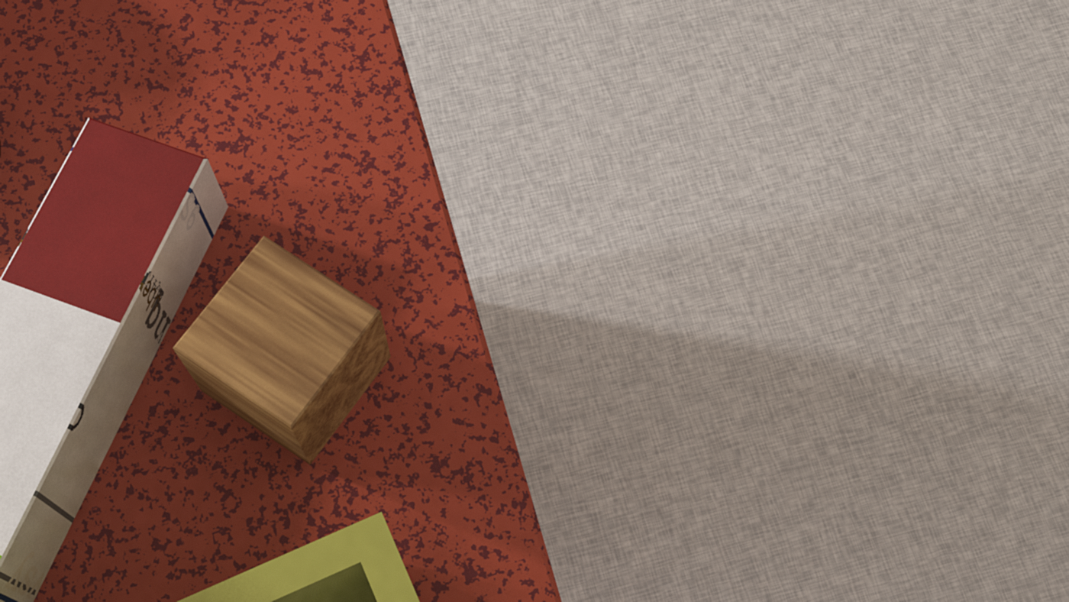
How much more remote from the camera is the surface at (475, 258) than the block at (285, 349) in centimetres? 103.0 centimeters
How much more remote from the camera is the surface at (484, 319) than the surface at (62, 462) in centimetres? 100.6 centimeters
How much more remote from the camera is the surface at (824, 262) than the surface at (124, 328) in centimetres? 102.7 centimeters
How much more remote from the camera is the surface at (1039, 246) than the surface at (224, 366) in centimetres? 105.4 centimeters
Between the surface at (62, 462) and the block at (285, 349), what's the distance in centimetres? 7.5 centimeters
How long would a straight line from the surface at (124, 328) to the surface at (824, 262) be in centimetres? 111.6 centimeters
